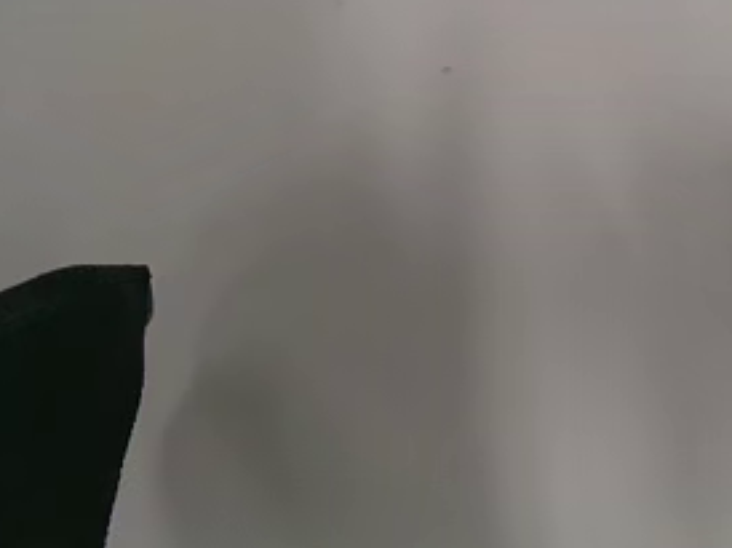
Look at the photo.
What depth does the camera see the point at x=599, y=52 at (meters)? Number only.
0.127
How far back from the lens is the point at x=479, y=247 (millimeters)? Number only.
122
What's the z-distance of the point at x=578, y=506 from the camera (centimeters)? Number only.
11.9
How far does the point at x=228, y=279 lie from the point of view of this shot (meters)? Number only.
0.118
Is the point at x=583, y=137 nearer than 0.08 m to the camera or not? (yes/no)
No.
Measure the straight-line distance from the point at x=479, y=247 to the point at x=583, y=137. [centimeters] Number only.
1.9
